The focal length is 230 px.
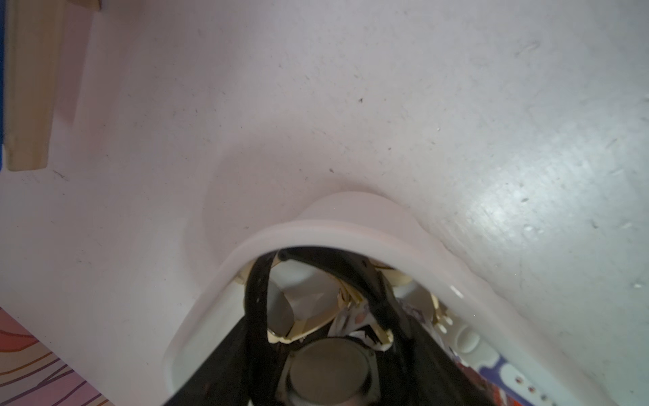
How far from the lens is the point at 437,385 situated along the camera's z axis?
6.2cm

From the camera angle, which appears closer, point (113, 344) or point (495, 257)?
point (495, 257)

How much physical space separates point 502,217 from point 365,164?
0.07 m

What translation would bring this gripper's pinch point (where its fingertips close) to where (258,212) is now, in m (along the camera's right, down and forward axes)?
(-0.042, -0.043, 0.049)

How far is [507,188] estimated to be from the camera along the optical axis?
0.10m

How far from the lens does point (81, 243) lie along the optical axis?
208mm

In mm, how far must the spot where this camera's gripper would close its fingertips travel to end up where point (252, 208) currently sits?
81

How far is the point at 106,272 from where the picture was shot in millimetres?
215

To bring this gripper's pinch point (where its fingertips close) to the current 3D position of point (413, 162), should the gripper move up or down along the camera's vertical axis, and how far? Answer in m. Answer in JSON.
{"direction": "up", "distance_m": 0.067}

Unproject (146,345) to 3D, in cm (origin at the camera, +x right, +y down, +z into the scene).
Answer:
(-19.4, 14.7, 24.5)

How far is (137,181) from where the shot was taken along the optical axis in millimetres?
162

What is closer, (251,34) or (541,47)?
(541,47)

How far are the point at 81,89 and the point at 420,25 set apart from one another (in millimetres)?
202

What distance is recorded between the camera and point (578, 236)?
0.339ft

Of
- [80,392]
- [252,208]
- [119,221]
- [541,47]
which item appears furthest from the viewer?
[80,392]

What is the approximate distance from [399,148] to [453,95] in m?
0.03

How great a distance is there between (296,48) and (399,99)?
0.171 feet

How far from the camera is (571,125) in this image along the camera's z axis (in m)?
0.09

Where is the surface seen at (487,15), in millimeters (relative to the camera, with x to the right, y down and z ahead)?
(61, -65, 85)

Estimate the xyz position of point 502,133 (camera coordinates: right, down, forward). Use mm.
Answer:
(76, -27, 97)

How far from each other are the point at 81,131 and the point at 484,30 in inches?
9.56

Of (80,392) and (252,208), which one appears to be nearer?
(252,208)

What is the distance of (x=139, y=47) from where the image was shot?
125 millimetres

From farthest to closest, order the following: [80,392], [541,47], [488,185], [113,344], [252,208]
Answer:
[80,392], [113,344], [252,208], [488,185], [541,47]

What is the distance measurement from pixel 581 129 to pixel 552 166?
0.01 meters

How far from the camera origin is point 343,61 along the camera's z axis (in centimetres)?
10.2

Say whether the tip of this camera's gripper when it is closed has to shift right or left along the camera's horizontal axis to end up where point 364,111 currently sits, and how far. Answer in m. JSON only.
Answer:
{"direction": "right", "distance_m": 0.018}
